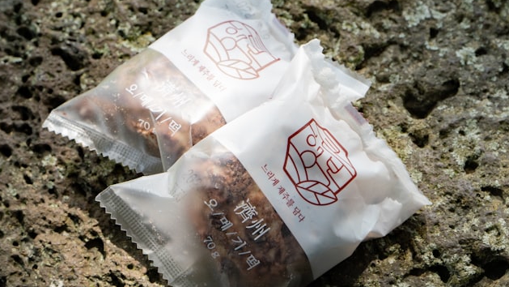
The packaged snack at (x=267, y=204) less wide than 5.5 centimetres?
Nope

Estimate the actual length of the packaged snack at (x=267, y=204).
Roughly 11.1 centimetres

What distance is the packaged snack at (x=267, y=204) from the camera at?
Roughly 47.1 centimetres

